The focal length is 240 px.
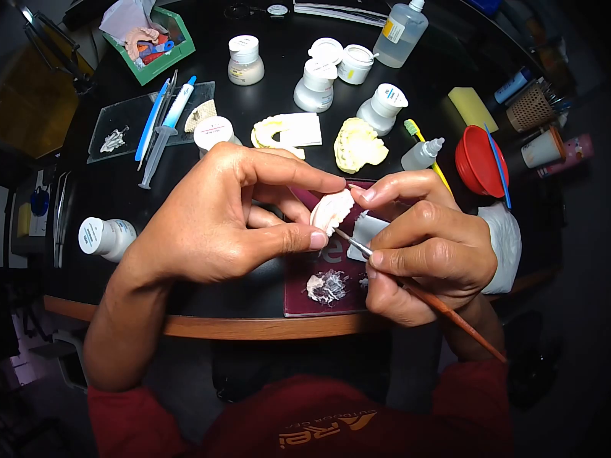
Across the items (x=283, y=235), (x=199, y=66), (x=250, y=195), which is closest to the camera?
(x=283, y=235)

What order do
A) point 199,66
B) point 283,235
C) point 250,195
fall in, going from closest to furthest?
point 283,235, point 250,195, point 199,66

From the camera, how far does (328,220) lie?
16.8cm

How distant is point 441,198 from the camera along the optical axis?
0.133 meters

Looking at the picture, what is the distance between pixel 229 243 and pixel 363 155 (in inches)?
8.00

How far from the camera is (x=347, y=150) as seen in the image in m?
0.250

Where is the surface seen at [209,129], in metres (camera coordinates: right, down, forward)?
(-0.086, -0.093, 0.188)

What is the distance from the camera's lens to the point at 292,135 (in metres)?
0.262

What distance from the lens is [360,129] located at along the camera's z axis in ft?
0.847

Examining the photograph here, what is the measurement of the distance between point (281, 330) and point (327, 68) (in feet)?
0.960

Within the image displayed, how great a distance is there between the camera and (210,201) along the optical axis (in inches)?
4.75

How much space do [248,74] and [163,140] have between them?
0.454 ft

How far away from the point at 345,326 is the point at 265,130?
235mm

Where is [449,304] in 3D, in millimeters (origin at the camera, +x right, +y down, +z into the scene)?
(99, 50, 132)

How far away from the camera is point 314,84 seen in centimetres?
23.2

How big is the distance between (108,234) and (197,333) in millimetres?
139

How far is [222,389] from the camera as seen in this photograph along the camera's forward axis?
39.8 cm

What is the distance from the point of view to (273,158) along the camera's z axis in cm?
13.9

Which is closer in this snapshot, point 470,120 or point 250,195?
point 250,195

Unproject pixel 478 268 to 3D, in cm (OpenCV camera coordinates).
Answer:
(10.0, 2.1, 10.7)

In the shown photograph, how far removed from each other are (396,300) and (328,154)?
186mm
